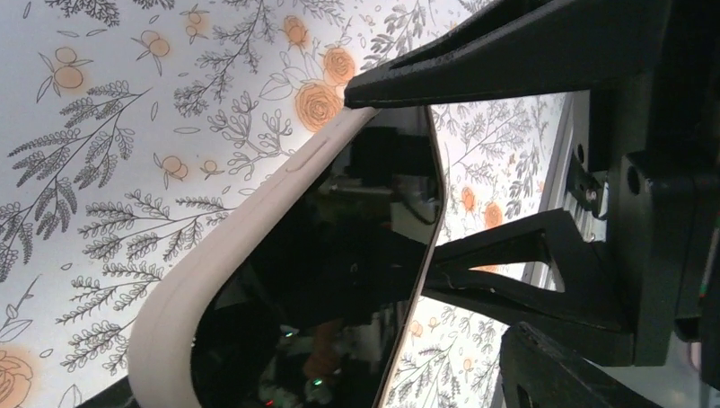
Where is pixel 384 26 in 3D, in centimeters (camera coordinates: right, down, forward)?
(2.0, -14.6, 32.0)

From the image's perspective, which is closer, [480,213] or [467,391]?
[467,391]

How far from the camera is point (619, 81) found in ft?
0.271

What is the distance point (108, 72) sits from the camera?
0.646ft

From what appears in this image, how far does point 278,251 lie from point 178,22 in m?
0.204

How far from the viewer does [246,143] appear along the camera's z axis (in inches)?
9.29

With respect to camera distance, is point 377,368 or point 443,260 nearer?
point 377,368

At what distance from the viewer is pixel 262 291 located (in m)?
0.072

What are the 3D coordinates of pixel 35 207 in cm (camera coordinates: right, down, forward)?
(-14.6, 0.1, 17.2)

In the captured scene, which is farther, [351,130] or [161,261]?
[161,261]

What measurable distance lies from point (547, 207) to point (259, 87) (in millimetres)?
345

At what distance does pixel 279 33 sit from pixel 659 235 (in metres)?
0.241

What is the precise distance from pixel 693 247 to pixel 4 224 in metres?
0.249

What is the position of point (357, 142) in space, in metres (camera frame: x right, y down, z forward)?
(-0.001, -0.017, 0.106)

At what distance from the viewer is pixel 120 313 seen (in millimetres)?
186

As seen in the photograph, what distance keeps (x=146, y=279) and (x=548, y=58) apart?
198mm

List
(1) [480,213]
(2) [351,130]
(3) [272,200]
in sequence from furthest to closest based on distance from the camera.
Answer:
(1) [480,213]
(2) [351,130]
(3) [272,200]

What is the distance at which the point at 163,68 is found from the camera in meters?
0.213

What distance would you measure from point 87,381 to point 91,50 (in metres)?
0.159

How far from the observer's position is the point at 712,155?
0.310 ft

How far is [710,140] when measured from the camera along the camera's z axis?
0.310 ft

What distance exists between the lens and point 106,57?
197 mm

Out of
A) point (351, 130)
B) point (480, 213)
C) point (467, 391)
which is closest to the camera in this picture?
point (351, 130)
